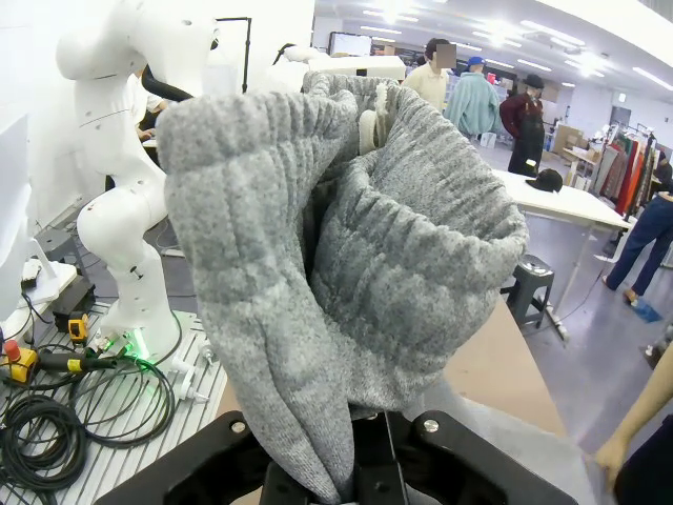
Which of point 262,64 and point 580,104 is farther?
point 580,104

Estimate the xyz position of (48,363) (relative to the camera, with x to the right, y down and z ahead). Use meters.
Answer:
(-0.635, 0.222, 0.647)

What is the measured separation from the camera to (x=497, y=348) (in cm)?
73.0

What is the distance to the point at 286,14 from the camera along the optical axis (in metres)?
3.148

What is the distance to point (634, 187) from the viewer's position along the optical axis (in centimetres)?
377.2

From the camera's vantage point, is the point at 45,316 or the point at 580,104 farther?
the point at 580,104

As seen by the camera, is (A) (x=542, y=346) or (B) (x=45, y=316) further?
(A) (x=542, y=346)

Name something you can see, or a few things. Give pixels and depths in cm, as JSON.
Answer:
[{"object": "gathered waistband", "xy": [348, 242], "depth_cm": 9.3}]

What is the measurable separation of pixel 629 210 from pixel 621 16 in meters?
2.517

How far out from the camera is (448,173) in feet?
0.315

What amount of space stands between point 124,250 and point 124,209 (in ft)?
0.247

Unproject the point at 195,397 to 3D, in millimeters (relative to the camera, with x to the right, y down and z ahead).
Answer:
(-290, 274, 708)

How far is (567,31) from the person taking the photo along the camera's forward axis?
3712 mm

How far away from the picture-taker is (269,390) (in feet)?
0.239

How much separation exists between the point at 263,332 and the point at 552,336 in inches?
102.14

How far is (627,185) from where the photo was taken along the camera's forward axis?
151.11 inches

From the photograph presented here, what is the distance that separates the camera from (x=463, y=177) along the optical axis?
0.310 feet

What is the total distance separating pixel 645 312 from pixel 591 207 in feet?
4.900
